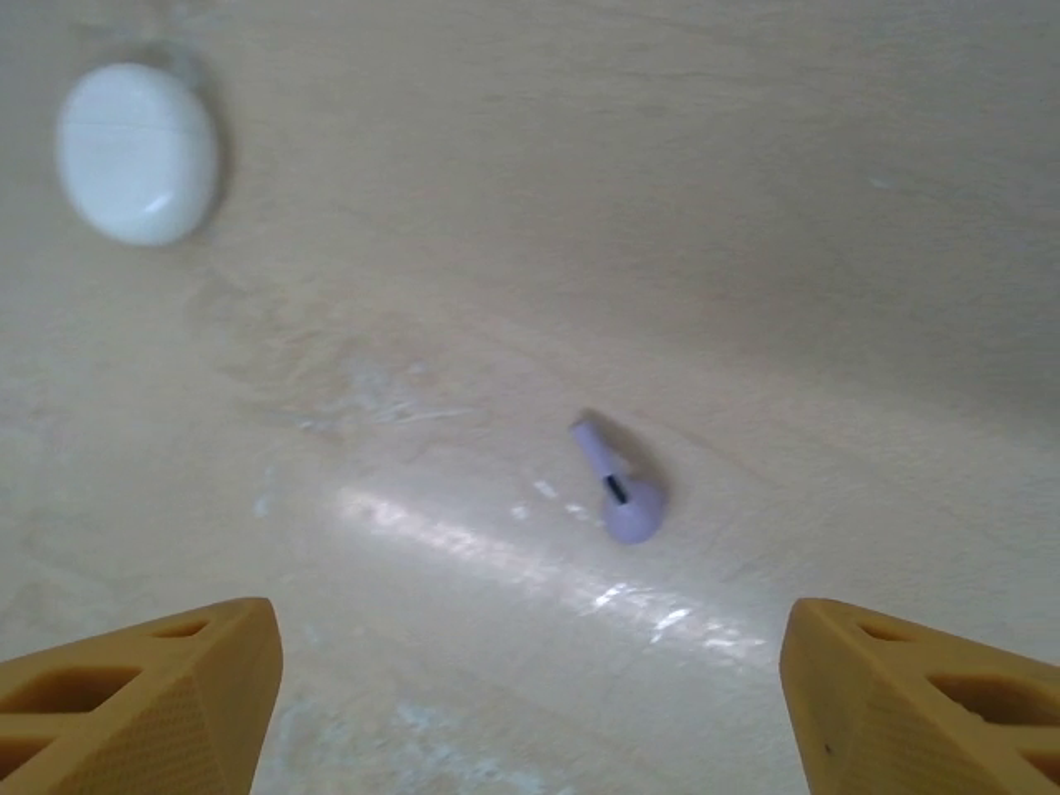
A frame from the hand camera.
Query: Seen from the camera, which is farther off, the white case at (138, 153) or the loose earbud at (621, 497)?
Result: white case
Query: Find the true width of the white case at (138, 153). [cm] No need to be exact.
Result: 5
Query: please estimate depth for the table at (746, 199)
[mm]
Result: 148
